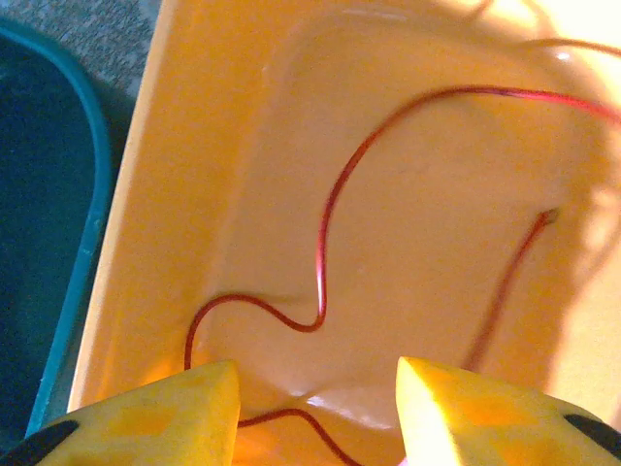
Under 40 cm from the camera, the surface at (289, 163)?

Yep

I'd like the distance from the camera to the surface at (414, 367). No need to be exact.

8 cm

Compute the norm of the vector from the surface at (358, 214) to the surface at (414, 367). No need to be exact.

10 cm

